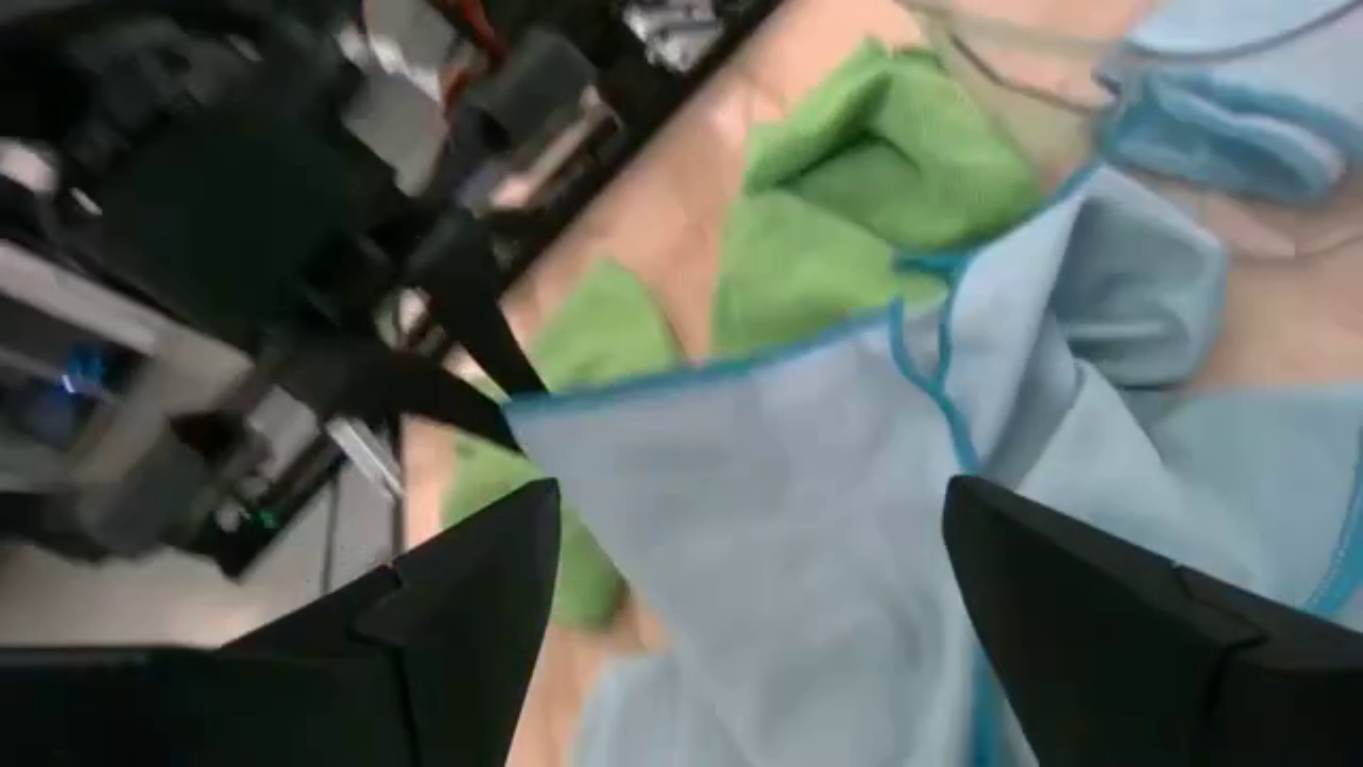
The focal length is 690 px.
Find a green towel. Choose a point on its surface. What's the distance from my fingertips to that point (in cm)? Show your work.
Where the fingertips would meet: pixel (752, 506), depth ≈ 10.9 cm
Green towel: pixel (887, 177), depth ≈ 32.4 cm
Forward = object depth − fingertip depth = 32.4 − 10.9 = 21.5 cm
Right of the fingertips ≈ 8.5 cm
Down from the fingertips ≈ -11.8 cm
Straight-line distance = √(forward² + right² + down²) = √(21.5² + 8.5² + (-11.8)²) = 26.0 cm
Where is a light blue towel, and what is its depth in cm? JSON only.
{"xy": [1232, 116], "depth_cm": 24.2}
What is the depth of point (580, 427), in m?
0.222
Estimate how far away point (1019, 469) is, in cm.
22.5
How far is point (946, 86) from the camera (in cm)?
30.6
